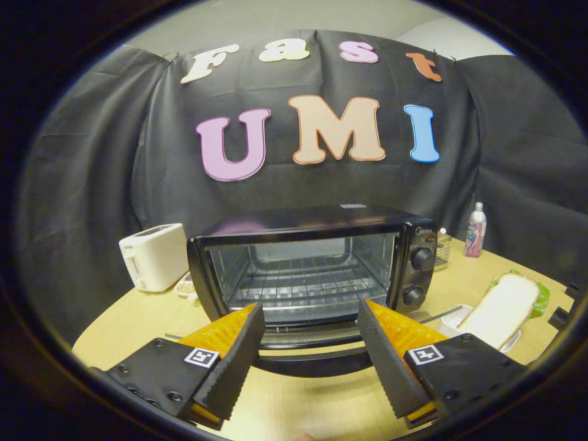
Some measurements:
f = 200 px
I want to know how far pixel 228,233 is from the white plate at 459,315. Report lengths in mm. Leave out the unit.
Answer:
360
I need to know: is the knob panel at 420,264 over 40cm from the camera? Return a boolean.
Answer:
false
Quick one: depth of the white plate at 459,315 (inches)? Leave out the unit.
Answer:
7.6
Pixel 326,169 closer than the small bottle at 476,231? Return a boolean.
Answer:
false
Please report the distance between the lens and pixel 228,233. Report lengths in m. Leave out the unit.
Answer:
0.232
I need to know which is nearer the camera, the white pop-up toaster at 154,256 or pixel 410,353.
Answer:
pixel 410,353
